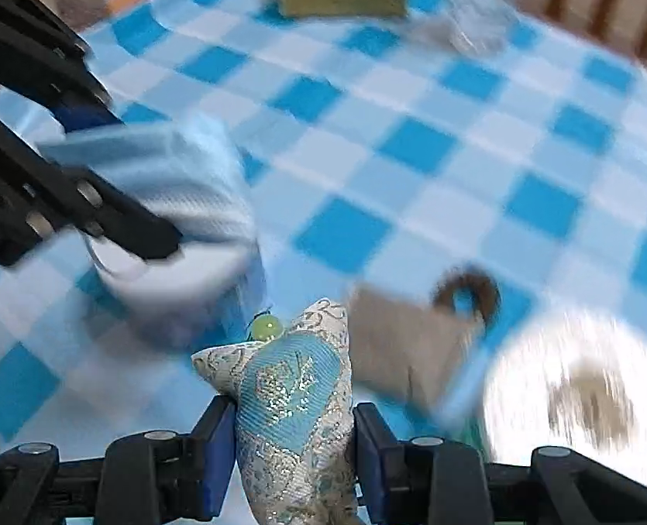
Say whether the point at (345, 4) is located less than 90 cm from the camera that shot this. Yes
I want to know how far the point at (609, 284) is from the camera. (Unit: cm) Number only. 38.2
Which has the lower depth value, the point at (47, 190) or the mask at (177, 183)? point at (47, 190)
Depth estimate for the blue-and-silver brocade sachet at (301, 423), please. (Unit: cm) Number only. 13.0
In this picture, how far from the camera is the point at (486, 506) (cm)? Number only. 7.4
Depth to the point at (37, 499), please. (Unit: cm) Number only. 7.1
